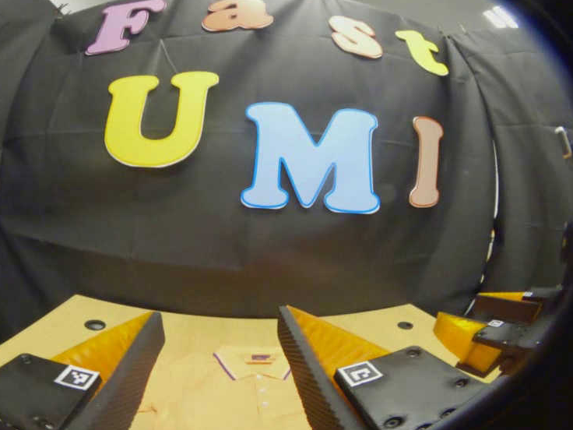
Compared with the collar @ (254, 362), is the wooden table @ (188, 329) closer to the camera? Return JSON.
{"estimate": false}
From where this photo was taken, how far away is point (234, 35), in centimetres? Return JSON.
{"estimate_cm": 64.4}
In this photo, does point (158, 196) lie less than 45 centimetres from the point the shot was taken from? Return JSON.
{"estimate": false}
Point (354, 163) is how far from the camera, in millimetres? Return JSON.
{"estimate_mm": 712}
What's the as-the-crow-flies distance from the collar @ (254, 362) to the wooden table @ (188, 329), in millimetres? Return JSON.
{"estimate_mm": 218}
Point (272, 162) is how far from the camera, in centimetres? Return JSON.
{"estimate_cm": 66.5}
